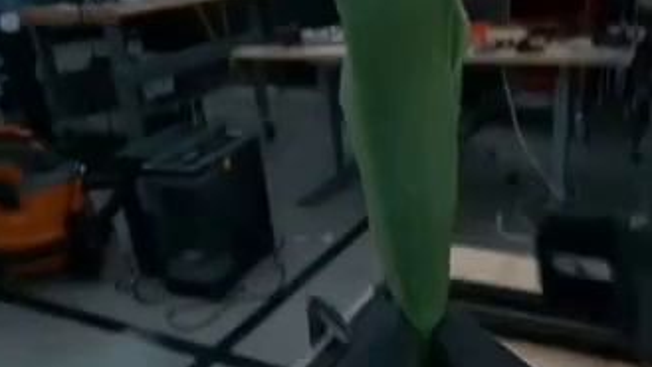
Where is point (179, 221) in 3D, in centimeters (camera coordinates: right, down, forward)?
(-53.3, 14.3, 240.2)

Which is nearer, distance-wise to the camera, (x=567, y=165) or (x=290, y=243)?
(x=290, y=243)

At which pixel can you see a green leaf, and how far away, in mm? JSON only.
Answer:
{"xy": [399, 46], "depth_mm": 92}

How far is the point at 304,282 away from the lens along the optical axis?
2.46 meters

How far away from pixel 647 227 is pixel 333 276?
7.167 feet

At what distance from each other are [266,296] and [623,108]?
2261 millimetres

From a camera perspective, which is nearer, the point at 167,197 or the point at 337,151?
the point at 167,197

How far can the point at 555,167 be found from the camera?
3.01 m

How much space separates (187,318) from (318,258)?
23.43 inches

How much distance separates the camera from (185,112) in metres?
3.70

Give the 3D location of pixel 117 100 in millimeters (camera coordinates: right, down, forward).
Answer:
(-1074, -426, 3464)

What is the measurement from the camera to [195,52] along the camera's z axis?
3.61 metres

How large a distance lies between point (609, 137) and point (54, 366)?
114.92 inches

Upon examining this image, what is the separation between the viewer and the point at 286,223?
298.2 cm

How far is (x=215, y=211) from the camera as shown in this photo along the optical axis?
2381 millimetres

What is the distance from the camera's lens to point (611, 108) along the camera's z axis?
344.2cm

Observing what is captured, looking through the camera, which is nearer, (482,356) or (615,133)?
(482,356)

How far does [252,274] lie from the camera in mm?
2547
